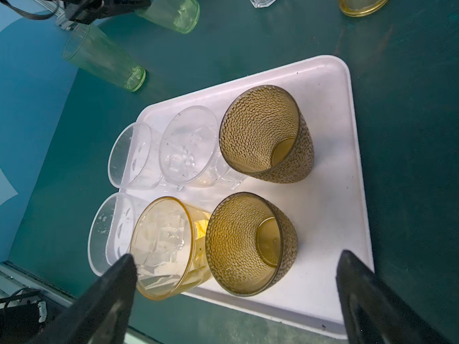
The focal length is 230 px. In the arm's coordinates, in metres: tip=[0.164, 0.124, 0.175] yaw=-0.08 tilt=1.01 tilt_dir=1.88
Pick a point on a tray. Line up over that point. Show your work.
Tray: at (323, 202)
Going straight down, the gripper lands at: (318, 262)
Gap right in the image ≈ 0.013 m
Gap up in the image ≈ 0.053 m
Image right, in the arm's axes = (cos(yaw), sin(yaw)) = (cos(-0.08), sin(-0.08)) = (0.997, -0.080)
Image up, in the arm's axes = (-sin(yaw), cos(yaw)) = (0.080, 0.997)
Move = gap right × image right + gap up × image up = 0.013 × (0.997, -0.080) + 0.053 × (0.080, 0.997) = (0.017, 0.052) m
New position = tip + move = (0.164, 0.124) + (0.017, 0.052) = (0.181, 0.176) m
Distance to move = √(0.017² + 0.052²) = 0.055 m
Lined up already (within 0.02 m)? 0.055 ≥ 0.02, so no
